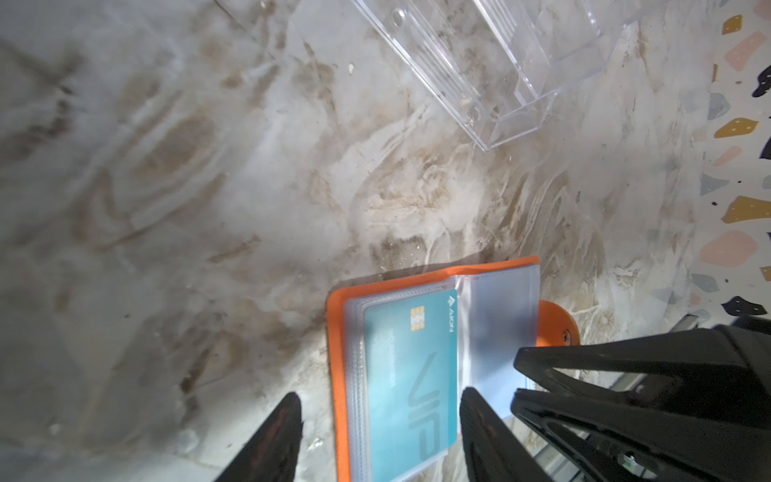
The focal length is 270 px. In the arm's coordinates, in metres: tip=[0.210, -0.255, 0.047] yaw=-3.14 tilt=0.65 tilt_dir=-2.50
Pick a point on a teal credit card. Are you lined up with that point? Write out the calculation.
Teal credit card: pixel (410, 328)
Spot straight below the gripper: (338, 367)
Gap right in the picture ≈ 0.034 m
Gap up in the picture ≈ 0.014 m
Picture right, in the arm's axes = (cos(yaw), sin(yaw)) = (cos(-3.14), sin(-3.14)) = (-1.000, -0.002)
Picture up, in the arm's axes = (-sin(yaw), cos(yaw)) = (0.002, -1.000)
Move = gap right · picture right + gap up · picture up = 0.034 · (-1.000, -0.002) + 0.014 · (0.002, -1.000) = (-0.034, -0.014) m
New position = tip + move = (0.210, -0.255) + (-0.034, -0.014) = (0.176, -0.269) m
Distance to move = √((-0.034)² + (-0.014)²) = 0.037 m
Lined up (within 0.02 m)? 0.037 ≥ 0.02, so no
